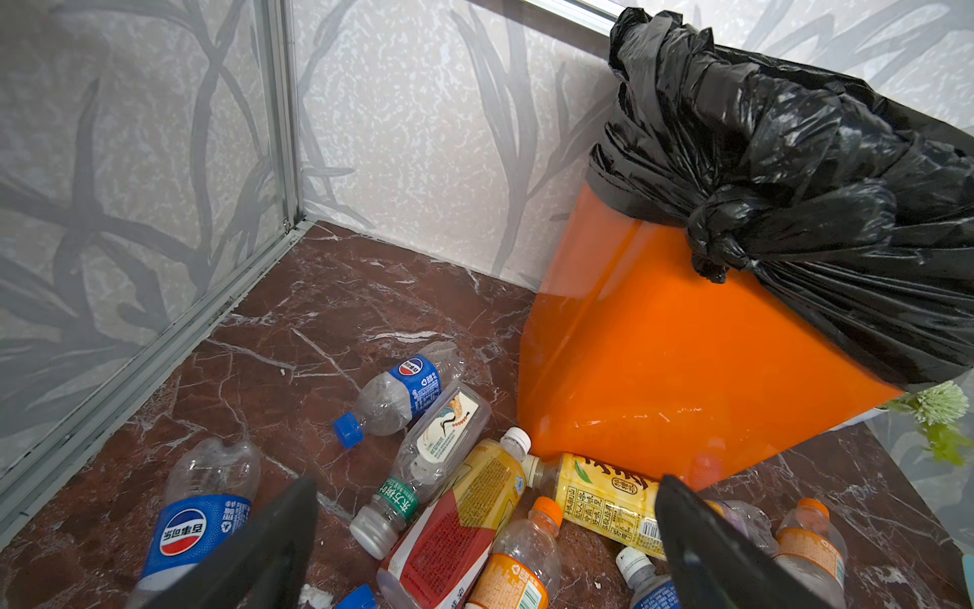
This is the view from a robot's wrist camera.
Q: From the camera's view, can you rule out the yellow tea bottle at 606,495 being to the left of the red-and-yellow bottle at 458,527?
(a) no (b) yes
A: (b)
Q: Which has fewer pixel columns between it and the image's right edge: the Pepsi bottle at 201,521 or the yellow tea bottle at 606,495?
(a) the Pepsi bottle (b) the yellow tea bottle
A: (b)
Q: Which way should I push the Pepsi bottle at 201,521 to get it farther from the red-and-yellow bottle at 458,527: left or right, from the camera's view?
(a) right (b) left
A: (b)
